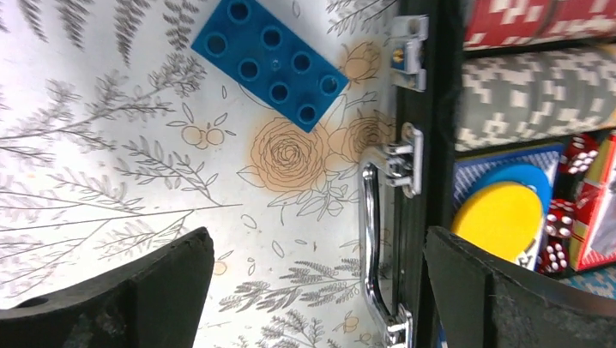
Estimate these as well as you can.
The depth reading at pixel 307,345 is 0.245 meters.
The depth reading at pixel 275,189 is 0.197 meters.
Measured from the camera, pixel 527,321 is 0.073 meters away.
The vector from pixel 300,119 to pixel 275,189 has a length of 0.044 meters.
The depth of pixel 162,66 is 0.164 meters.
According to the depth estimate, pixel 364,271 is 0.223 meters from the camera.
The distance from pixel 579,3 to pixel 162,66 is 0.168 meters.
